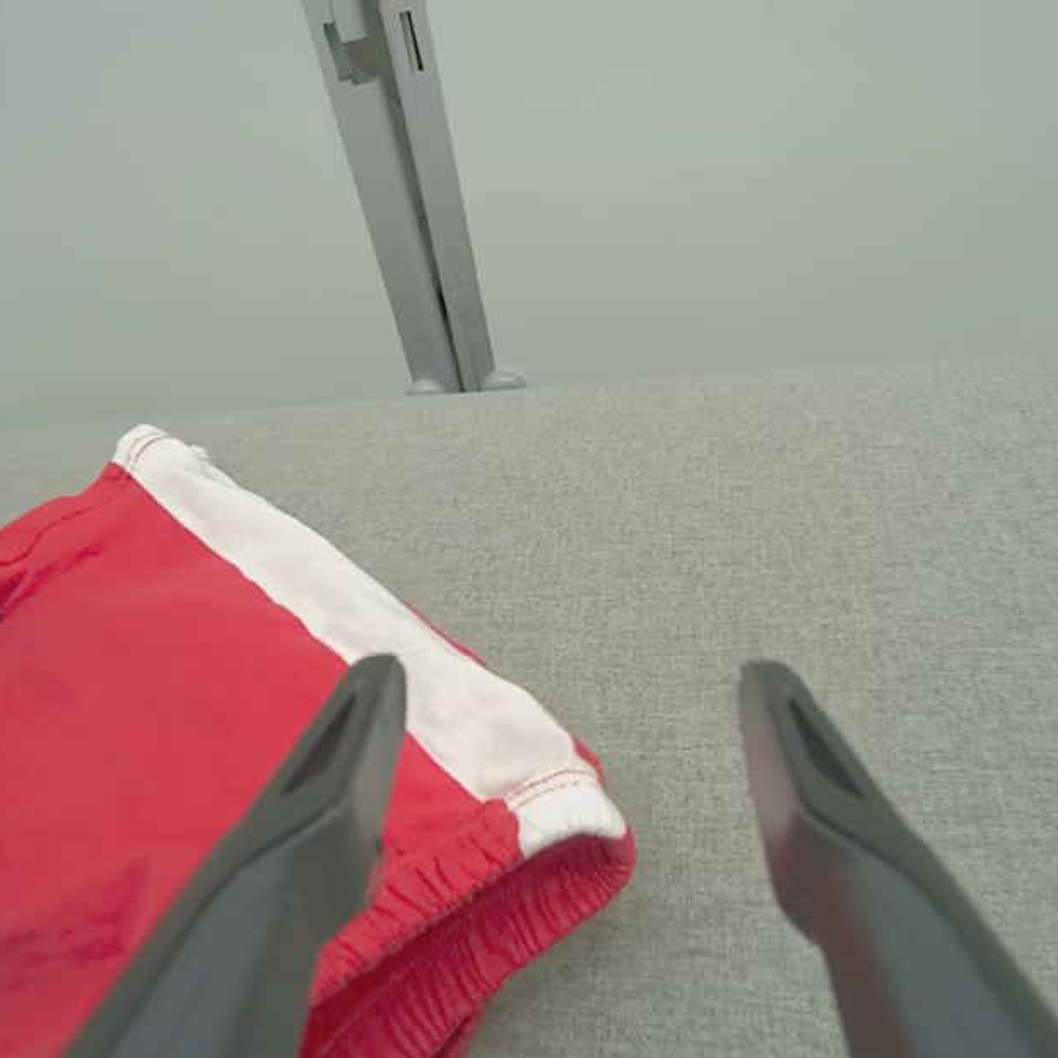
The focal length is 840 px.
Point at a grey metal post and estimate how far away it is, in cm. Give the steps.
Location: (405, 188)
Edge pixels: (362, 206), (458, 182)
Size in pixels = sqrt((458 - 362)^2 + (206 - 182)^2) = 99 px
Actual size: about 7.8 cm
Depth = focal length * actual size / size in pixels = 840 * 7.8 / 99 = 66.2 cm
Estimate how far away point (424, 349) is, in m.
0.72
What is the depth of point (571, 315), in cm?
68.7
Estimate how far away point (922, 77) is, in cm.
55.2
